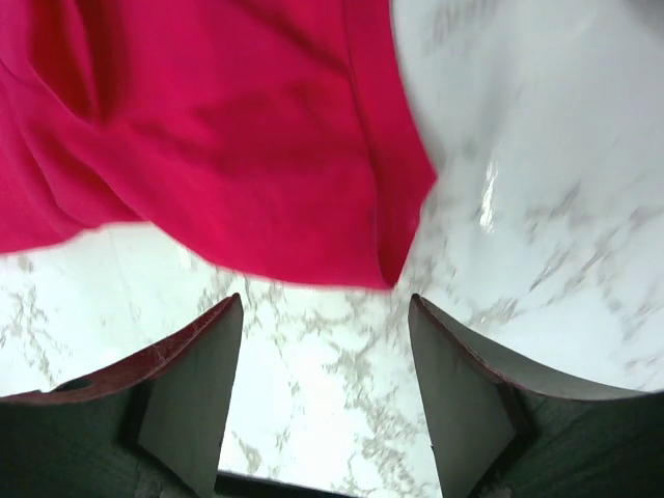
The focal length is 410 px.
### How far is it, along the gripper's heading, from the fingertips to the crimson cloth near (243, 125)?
about 3.6 inches

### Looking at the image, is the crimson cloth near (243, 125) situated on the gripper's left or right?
left

